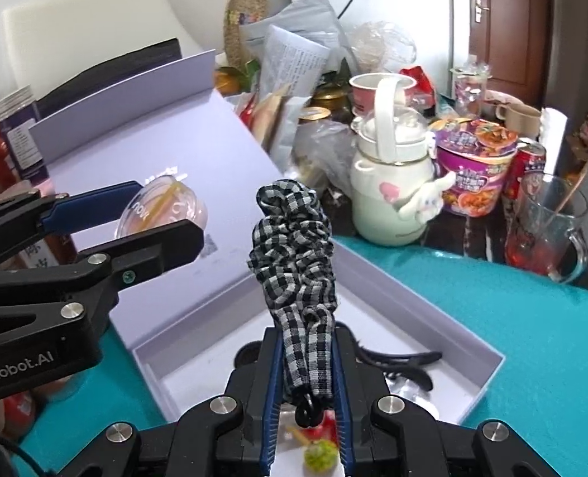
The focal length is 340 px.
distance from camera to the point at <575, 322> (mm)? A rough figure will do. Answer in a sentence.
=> The estimated depth of the point at <575, 322> from the camera is 260 mm.
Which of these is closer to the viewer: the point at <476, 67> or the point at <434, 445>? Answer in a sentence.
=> Of the point at <476, 67> and the point at <434, 445>, nearest the camera position is the point at <434, 445>.
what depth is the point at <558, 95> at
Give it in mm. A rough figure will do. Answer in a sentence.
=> The point at <558, 95> is at a depth of 2404 mm.
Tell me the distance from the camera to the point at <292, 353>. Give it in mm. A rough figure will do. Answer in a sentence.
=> The z-distance from the camera to the point at <292, 353> is 105 mm.
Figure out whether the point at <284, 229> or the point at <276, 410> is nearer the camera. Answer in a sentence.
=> Of the point at <284, 229> and the point at <276, 410>, the one nearer the lens is the point at <276, 410>.
